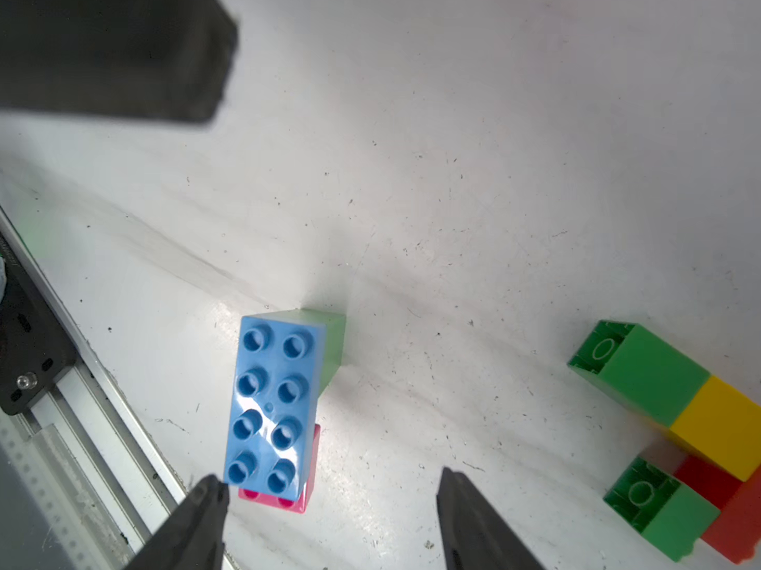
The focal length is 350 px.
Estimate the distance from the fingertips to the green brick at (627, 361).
16.7 cm
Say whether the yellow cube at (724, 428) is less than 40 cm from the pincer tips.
Yes
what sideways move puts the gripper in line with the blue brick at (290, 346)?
1.7 cm to the left
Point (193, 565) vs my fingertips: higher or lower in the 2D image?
Lower
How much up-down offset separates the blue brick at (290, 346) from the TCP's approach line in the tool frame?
1.1 cm up
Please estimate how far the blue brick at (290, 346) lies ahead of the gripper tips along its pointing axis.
5.0 cm
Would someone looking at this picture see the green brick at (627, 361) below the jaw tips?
No
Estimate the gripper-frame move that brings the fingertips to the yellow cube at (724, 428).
18.6 cm to the right, 4.0 cm down and 6.1 cm forward
